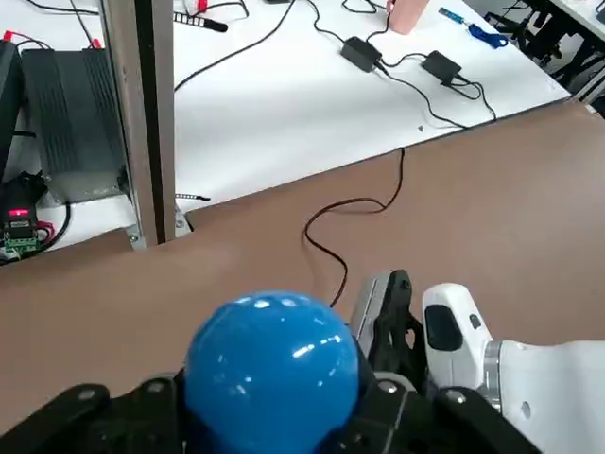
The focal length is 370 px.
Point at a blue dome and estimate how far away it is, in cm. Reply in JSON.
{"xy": [271, 383], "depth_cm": 9.9}
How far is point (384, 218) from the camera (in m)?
0.606
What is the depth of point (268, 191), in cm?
57.1
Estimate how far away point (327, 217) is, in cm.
57.4
